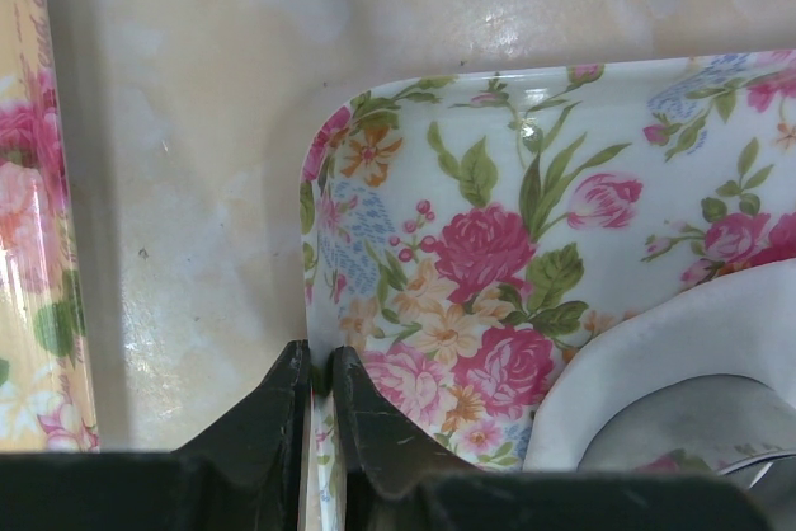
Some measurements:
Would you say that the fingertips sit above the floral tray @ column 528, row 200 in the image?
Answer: No
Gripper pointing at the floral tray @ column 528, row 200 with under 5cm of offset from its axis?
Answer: No
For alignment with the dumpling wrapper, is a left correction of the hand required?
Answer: No
